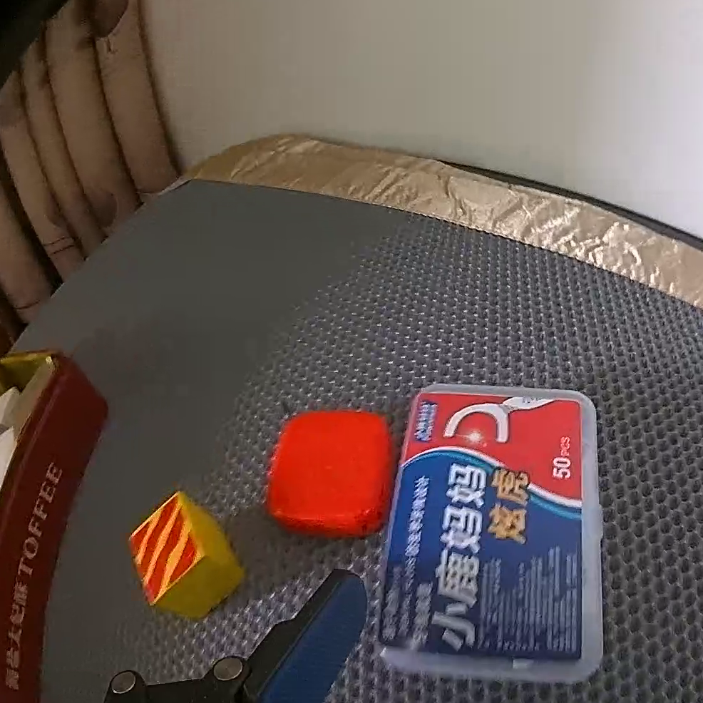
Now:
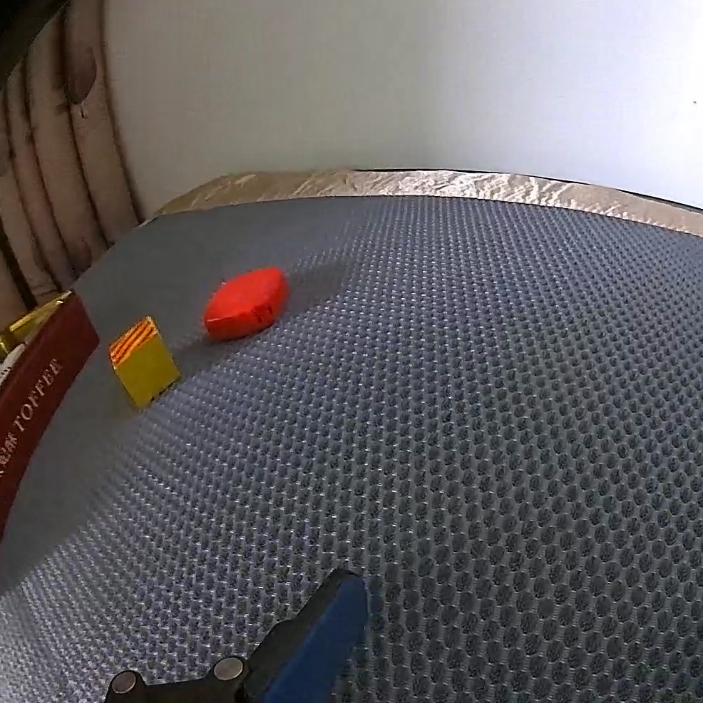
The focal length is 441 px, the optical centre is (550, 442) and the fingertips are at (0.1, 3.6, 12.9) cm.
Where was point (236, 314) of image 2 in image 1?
[324, 517]
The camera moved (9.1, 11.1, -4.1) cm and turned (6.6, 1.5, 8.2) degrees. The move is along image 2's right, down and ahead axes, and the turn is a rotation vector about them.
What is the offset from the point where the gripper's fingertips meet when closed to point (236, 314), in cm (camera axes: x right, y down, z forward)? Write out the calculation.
Match in image 1: (324, 517)
Lens distortion: too large to triangulate
Depth ≈ 17.9 cm
Right of the camera ≈ -16.3 cm
Down from the camera ≈ -6.7 cm
From the fingertips = (right, down, depth) - fingertips = (-16.3, -6.7, 17.9) - (0.1, 3.6, 12.9) = (-16.4, -10.3, 5.0) cm
Would the fingertips close on that exact spot? no
